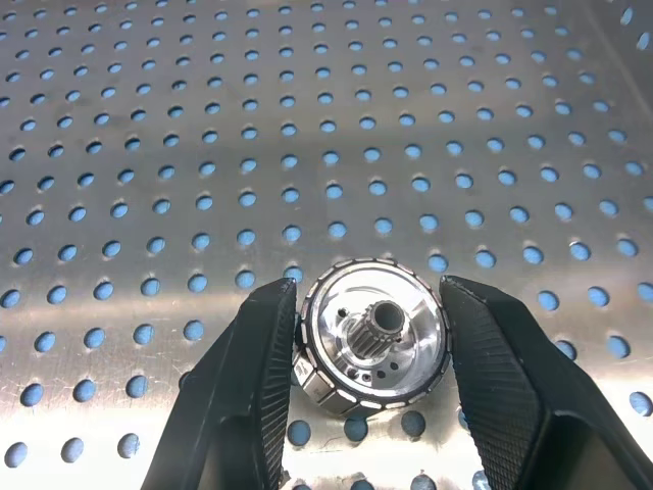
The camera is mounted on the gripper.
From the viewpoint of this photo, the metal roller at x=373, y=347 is 0.09 m away.
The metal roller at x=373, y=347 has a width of 0.04 m.
